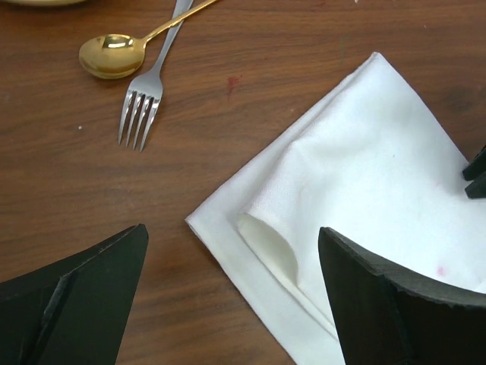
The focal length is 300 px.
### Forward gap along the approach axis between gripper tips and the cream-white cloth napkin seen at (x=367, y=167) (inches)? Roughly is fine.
5 in

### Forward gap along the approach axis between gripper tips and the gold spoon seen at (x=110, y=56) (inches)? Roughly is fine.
6 in

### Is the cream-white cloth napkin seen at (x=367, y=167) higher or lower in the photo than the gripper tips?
Higher

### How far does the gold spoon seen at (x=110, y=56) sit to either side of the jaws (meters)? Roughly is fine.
Left: 0.10 m

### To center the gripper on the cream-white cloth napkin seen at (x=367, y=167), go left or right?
Right

